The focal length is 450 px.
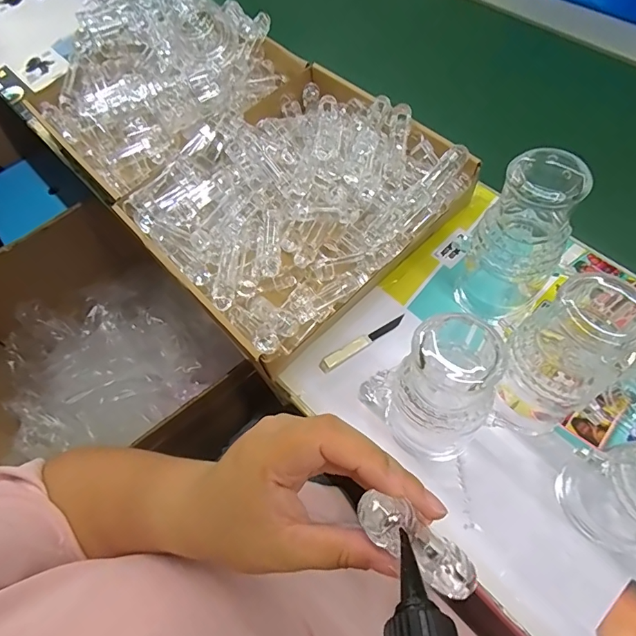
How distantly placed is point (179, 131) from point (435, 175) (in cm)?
33.9

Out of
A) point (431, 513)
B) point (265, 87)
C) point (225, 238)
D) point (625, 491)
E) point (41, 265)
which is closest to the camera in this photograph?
point (431, 513)

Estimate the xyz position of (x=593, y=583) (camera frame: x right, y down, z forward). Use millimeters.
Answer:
(214, 206, 346)

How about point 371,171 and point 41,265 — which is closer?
point 371,171

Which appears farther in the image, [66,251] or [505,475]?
[66,251]

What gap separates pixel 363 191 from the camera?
0.48 meters

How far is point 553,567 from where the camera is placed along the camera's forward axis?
0.35 m

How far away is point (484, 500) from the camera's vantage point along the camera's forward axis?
0.38 metres

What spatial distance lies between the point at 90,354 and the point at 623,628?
0.85 metres

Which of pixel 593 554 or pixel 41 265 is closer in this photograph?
pixel 593 554

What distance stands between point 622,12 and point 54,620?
3.116 ft

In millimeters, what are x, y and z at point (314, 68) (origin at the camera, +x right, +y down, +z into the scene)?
(-4, -324, 578)

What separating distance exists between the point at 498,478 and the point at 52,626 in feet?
1.10

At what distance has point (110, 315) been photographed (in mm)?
926

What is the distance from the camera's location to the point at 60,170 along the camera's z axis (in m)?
0.99

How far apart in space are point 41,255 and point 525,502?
80.9 centimetres

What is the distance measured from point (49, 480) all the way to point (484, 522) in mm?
345

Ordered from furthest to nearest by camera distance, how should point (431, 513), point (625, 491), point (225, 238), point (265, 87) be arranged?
point (265, 87), point (225, 238), point (625, 491), point (431, 513)

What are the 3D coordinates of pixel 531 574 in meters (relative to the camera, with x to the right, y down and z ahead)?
(0.170, 0.204, 0.355)

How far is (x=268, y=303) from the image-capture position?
0.48 metres

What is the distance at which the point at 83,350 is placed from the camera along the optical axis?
0.81m

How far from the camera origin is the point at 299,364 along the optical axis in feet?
1.48

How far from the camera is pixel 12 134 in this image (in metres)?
1.03
